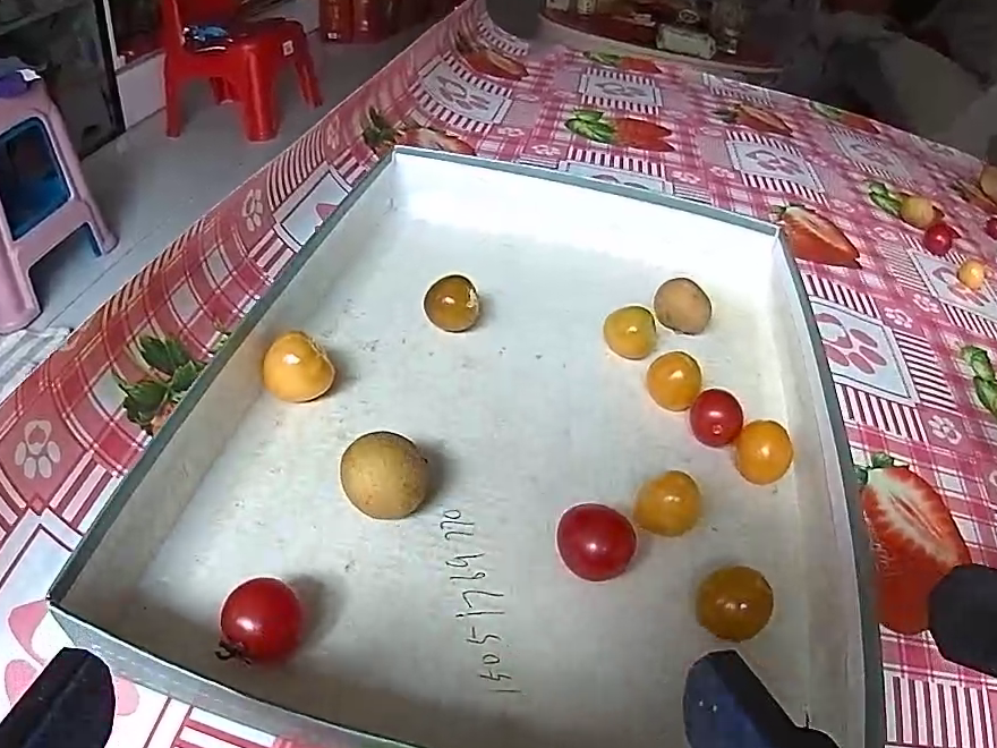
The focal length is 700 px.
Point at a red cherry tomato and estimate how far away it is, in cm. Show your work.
Position in the image: (262, 618)
Edge pixels: (219, 620), (304, 620)
Size in pixels = 304 − 219 = 85 px
True size ≈ 2.2 cm
Depth = focal length × true size ÷ size in pixels = 700 × 2.2 ÷ 85 = 18.1 cm
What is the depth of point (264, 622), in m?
0.171
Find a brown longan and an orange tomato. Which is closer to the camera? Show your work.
Brown longan: at (384, 477), depth ≈ 19.8 cm
Orange tomato: at (297, 366), depth ≈ 23.9 cm
Depths: 19.8 < 23.9
Answer: brown longan
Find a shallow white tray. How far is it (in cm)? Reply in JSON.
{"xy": [840, 473], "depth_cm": 19.5}
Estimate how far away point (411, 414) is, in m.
0.249
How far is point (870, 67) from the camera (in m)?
2.015
